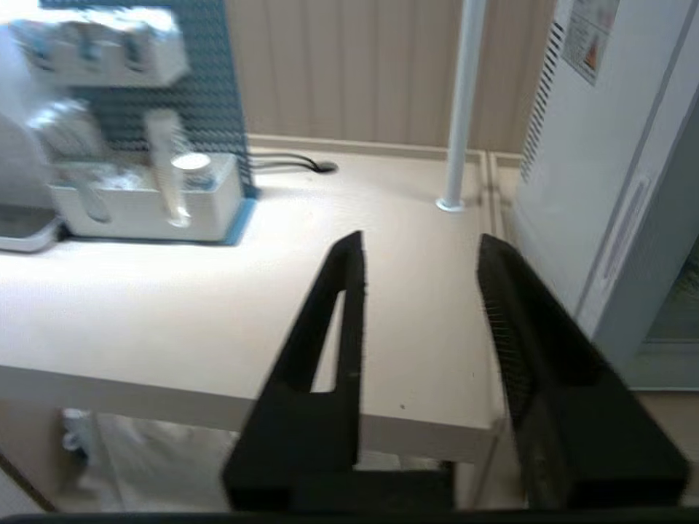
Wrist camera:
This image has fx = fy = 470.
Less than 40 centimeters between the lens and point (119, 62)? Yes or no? no
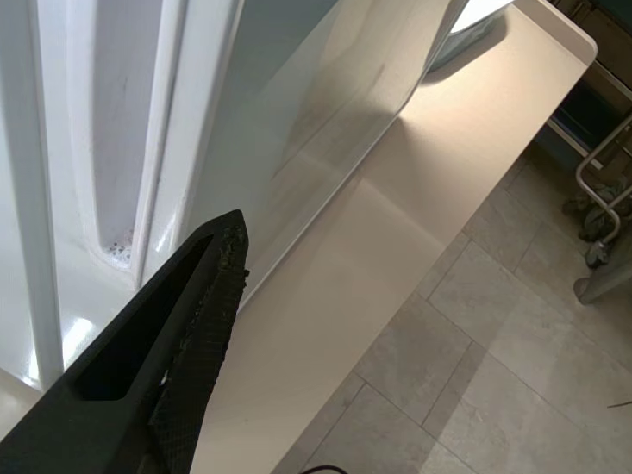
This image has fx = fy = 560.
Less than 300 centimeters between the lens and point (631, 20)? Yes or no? yes
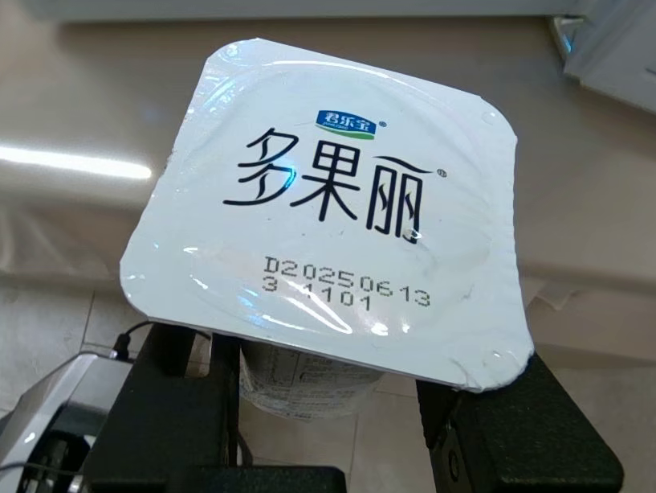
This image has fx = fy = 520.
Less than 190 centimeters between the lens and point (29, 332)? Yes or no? yes
